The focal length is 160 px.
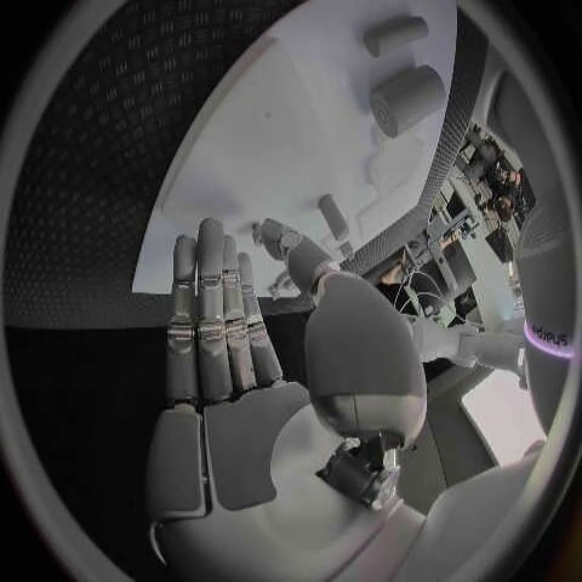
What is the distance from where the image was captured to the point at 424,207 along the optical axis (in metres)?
0.35

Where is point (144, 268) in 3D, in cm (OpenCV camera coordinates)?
(-14.1, -1.8, 12.7)

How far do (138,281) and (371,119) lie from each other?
10.19 inches

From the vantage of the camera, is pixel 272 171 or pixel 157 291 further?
pixel 157 291

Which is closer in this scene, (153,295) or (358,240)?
(153,295)

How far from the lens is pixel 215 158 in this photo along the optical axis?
78mm

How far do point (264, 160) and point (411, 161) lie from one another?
8.06 inches

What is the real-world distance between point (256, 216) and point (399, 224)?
0.42 metres

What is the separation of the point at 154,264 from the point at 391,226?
0.47 metres

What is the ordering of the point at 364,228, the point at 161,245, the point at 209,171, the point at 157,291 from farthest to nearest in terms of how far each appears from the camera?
1. the point at 364,228
2. the point at 157,291
3. the point at 161,245
4. the point at 209,171

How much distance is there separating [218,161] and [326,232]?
0.18 meters

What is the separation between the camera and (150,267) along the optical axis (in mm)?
130

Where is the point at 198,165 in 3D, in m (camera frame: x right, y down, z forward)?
(-0.051, -0.058, 0.077)

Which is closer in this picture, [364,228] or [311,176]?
[311,176]

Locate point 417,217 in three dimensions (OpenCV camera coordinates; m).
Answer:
(0.404, -0.180, 0.390)

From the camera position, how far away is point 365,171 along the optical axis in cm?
15.2

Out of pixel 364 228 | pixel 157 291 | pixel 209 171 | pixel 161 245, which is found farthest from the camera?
pixel 364 228

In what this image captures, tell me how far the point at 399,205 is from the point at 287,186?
27.0cm

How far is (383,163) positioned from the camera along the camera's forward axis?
0.485ft

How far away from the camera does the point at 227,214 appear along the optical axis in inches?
4.69

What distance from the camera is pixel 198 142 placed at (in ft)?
0.21

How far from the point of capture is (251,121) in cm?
7.1

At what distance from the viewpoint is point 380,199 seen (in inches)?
8.43
